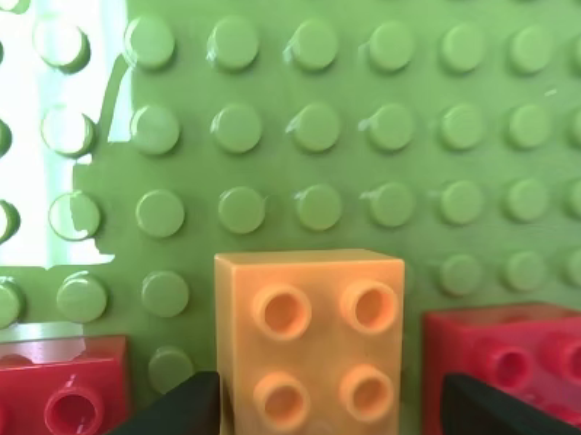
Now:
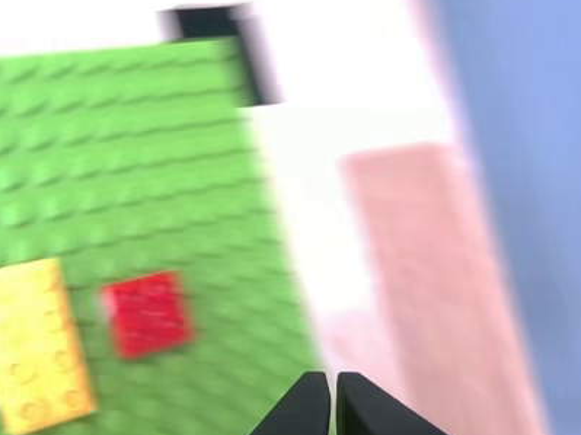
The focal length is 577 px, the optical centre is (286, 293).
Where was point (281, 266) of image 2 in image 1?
out of view
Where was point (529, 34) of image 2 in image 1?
out of view
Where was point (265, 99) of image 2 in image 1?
out of view
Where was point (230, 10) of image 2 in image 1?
out of view
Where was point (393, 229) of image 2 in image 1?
out of view
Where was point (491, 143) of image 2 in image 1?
out of view
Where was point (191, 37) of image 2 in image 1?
out of view
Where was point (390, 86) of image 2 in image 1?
out of view
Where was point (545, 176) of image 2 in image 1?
out of view
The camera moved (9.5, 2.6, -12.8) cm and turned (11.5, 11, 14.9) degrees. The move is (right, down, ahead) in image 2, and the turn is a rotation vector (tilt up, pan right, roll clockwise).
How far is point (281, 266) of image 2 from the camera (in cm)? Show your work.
In image 1: out of view, so can't triangulate
Depth ≈ 29.6 cm
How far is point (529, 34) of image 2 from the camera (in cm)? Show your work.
In image 1: out of view, so can't triangulate
Depth ≈ 87.1 cm
